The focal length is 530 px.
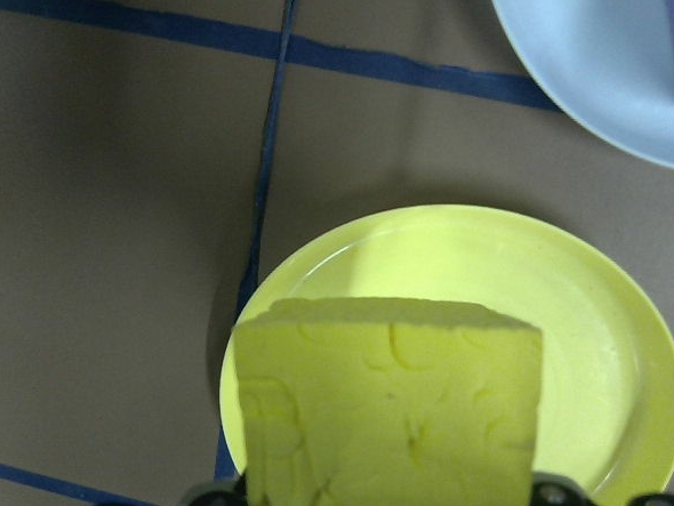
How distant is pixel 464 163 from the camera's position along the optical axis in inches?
8.37

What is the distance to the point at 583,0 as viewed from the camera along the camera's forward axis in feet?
0.62

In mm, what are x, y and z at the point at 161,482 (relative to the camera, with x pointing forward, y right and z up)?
(284, -94, -124)

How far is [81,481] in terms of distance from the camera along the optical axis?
11.50 inches

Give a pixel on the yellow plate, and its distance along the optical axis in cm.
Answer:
(590,322), 22.3 cm

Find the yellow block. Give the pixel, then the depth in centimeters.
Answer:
(390, 415), 9.9 centimeters

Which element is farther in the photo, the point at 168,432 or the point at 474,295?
the point at 168,432

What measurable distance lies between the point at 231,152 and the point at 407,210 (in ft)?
0.26

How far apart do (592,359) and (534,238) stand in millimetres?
62

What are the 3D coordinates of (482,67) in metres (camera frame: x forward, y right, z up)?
(0.206, 0.057, 0.072)

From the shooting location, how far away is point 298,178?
0.730ft

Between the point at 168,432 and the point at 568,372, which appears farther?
the point at 168,432

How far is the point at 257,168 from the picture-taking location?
0.23 metres

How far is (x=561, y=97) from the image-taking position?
185mm

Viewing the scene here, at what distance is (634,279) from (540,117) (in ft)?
0.26

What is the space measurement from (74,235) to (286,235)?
10.0 centimetres

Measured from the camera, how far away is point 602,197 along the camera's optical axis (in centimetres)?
21.2

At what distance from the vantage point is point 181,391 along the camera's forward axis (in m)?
0.27
